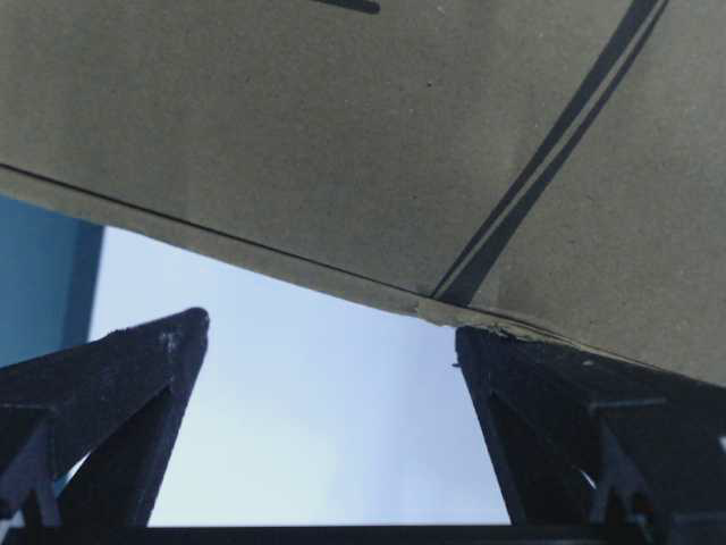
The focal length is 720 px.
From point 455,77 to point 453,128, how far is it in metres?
0.014

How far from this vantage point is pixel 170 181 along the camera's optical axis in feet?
0.718

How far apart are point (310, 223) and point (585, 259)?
0.082 metres

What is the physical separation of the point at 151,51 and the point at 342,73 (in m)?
0.056

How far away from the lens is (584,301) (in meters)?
0.214

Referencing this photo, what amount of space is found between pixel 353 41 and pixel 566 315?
0.101 m

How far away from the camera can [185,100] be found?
21.2cm

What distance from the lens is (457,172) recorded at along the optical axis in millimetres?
207

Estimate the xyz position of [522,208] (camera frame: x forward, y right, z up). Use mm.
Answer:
(209, 50, 17)

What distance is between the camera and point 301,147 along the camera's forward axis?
0.211 meters

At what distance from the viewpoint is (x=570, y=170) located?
0.205m

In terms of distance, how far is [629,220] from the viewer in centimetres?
20.7

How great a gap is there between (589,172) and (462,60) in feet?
0.157

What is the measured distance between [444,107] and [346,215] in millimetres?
42

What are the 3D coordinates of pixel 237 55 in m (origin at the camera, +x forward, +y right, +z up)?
(0.207, -0.032, 0.061)

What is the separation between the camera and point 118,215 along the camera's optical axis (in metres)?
0.225

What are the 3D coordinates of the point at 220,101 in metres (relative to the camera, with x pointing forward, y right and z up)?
(0.211, -0.038, 0.049)

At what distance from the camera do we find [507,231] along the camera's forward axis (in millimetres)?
211
